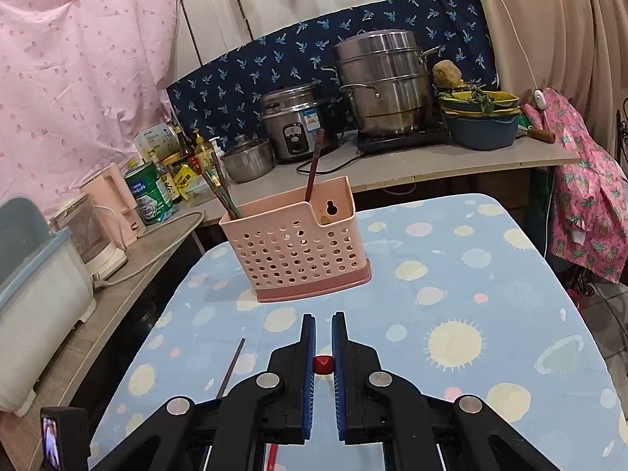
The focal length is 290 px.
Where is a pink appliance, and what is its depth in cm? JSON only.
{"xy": [108, 190], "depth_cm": 64.6}
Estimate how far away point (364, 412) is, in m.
0.07
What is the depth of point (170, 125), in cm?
117.5
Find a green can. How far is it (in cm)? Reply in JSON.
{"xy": [147, 188], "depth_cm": 82.1}
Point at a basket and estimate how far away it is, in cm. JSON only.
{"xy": [290, 257], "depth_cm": 40.1}
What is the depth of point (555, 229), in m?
0.69
